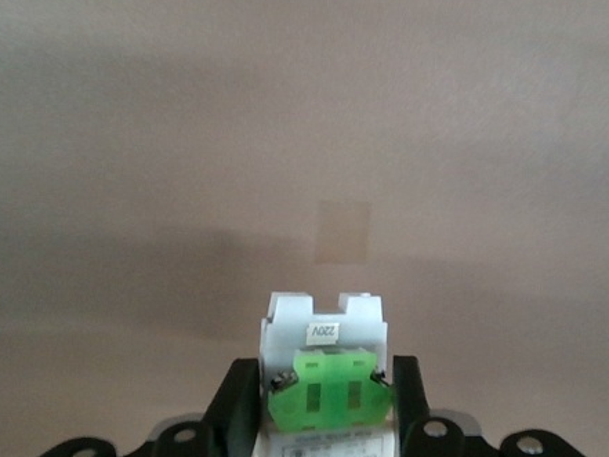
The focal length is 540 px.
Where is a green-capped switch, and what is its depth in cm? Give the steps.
Position in the image: (332, 390)
Endpoints: (270, 393), (385, 384)
Size in the image = sqrt((385 - 270)^2 + (393 - 384)^2) = 115 px
True size: about 3.2 cm
Distance from the camera = focal length * true size / size in the image = 540 * 3.2 / 115 = 15.0 cm
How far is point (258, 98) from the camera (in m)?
0.23
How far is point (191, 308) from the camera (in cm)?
24.1
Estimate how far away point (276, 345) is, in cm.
15.3
